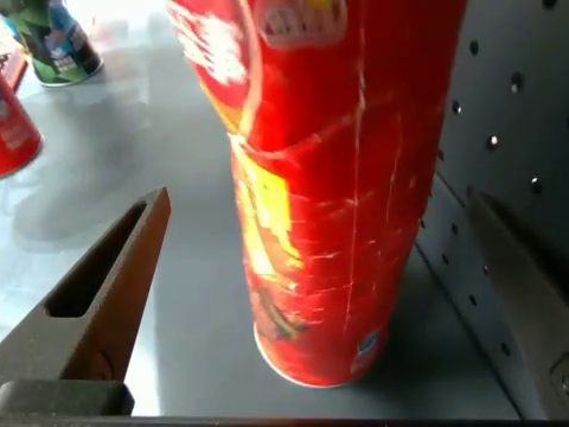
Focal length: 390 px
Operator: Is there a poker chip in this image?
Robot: No
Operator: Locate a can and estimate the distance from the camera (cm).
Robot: (330, 203), 8.2 cm
